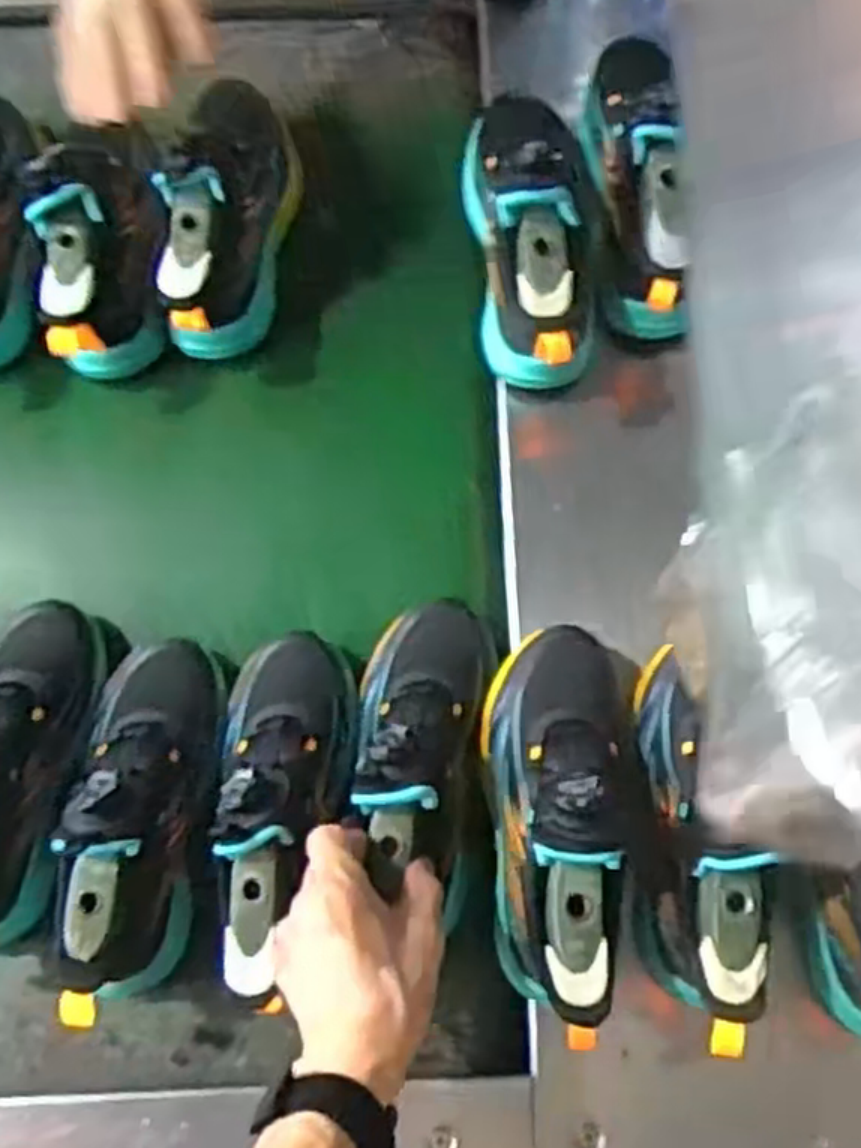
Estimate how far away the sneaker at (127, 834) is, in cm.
63.3
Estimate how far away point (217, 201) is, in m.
0.714
